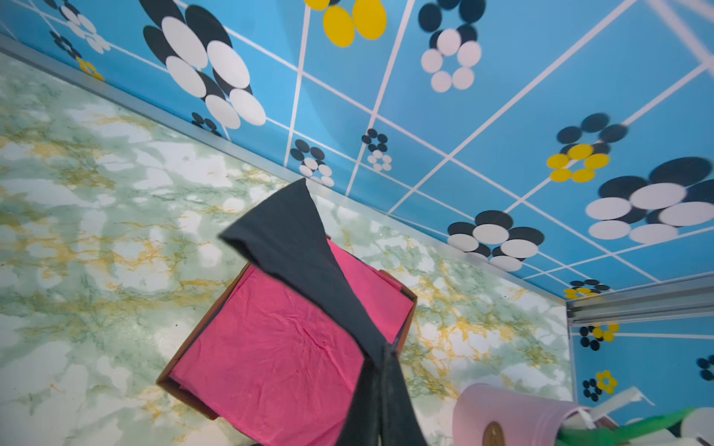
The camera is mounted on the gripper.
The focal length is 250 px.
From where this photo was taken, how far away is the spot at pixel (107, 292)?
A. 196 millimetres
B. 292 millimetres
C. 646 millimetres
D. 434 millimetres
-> B.
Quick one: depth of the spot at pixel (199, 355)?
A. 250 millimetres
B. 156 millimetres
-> A.
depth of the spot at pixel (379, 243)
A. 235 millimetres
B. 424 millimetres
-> B.
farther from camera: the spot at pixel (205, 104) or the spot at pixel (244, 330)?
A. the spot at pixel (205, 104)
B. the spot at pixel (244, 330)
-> A.
